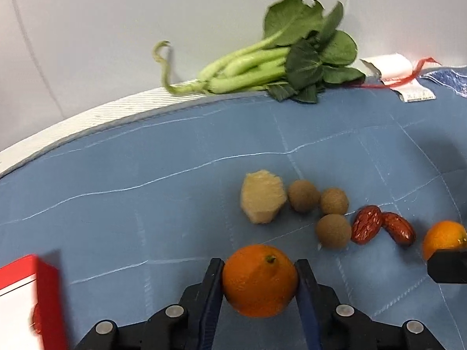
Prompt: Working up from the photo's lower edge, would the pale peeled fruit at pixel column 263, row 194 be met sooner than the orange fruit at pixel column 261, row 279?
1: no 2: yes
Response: 1

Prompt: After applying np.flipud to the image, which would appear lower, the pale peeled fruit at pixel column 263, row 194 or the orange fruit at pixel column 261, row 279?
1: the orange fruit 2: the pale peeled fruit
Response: 2

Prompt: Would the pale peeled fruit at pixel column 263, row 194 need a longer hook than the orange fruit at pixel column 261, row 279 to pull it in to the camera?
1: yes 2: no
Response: 1

